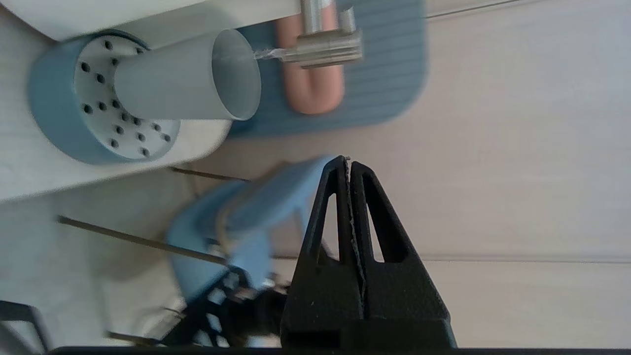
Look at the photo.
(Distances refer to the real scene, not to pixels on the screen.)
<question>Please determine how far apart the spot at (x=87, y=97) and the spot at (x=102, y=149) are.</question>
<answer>49 millimeters</answer>
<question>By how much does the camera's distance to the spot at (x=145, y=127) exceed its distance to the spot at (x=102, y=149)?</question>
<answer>49 millimeters</answer>
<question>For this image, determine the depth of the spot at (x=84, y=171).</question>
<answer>338 millimeters</answer>
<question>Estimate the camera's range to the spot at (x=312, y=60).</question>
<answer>285 millimeters</answer>
